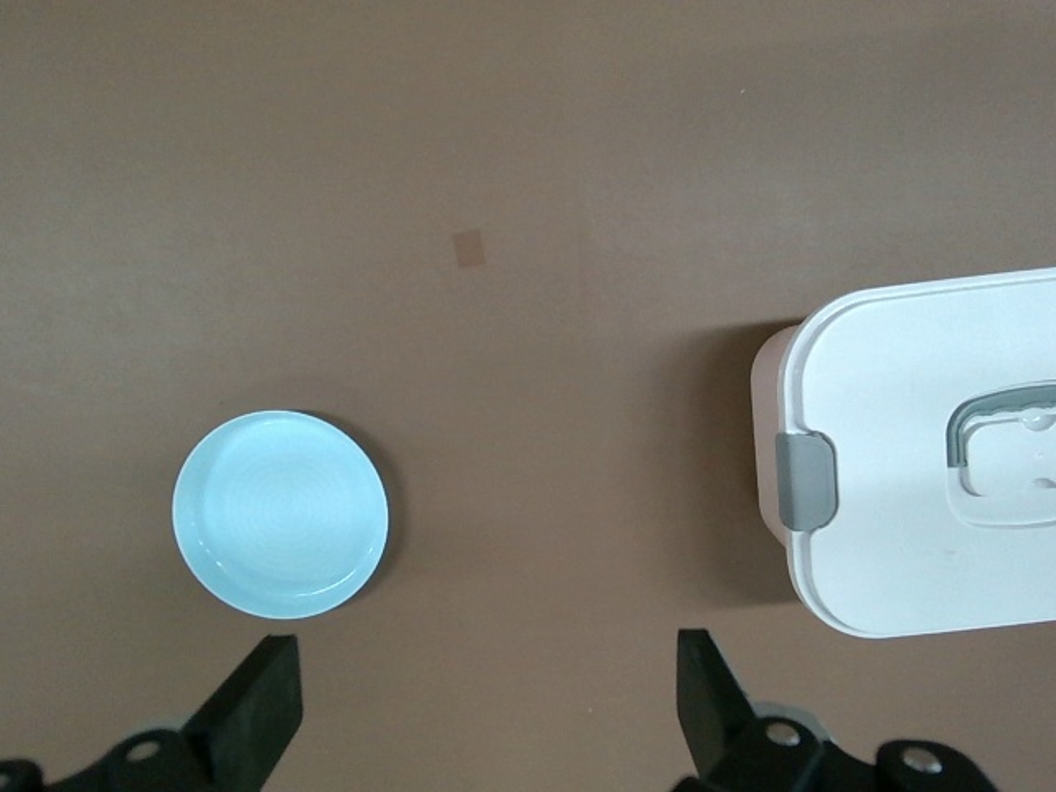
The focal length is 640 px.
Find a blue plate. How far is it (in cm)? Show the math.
Position in the image: (281, 510)
Opposite edges: (174, 514), (386, 514)
Apparent span = 386 - 174 = 212 px
Actual span: about 18.7 cm
Depth = focal length * actual span / apparent span = 640 * 18.7 / 212 = 56.5 cm
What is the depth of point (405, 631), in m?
0.581
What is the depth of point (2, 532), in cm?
56.8
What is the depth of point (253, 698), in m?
0.124
